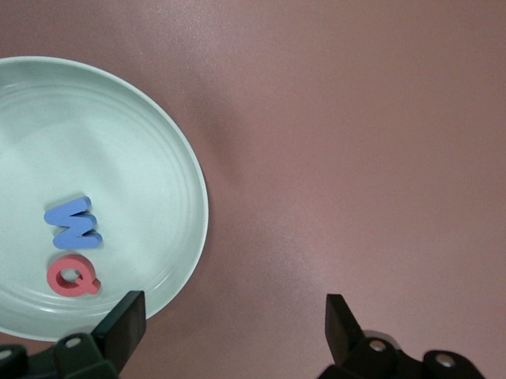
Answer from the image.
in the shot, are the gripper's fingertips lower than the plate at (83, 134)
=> yes
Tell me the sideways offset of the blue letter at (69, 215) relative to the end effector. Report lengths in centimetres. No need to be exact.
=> left 12
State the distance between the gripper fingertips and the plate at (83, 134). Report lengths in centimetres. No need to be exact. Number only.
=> 16
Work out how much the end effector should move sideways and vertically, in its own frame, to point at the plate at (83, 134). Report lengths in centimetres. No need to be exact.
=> left 11; up 10
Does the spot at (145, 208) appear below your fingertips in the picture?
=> no
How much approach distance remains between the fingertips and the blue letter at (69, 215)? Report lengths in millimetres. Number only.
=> 58
